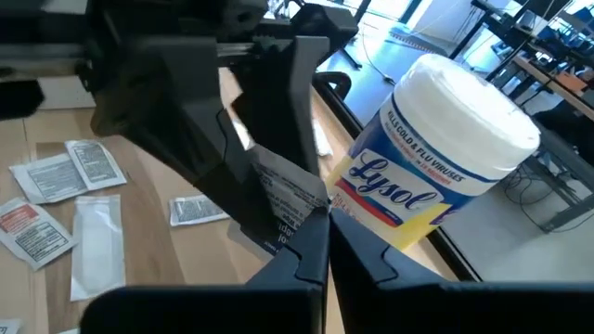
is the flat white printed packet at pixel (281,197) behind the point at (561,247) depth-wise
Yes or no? no
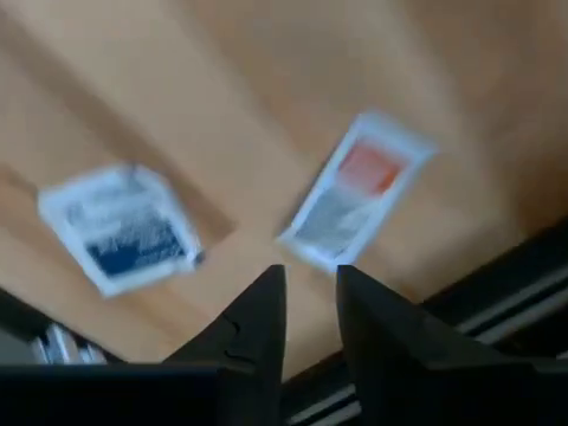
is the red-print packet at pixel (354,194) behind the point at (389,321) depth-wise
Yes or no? yes
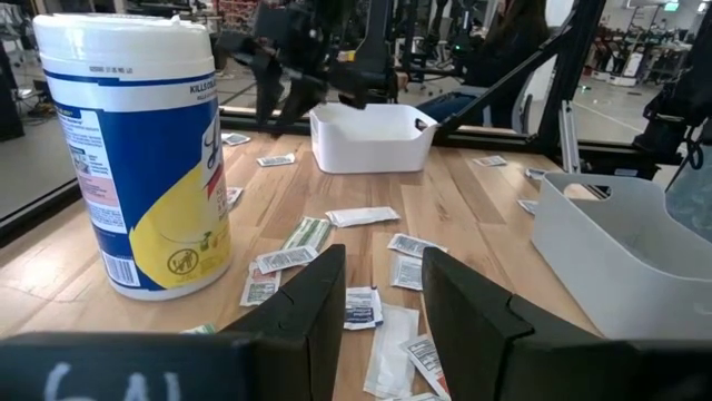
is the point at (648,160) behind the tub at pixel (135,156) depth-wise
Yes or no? yes
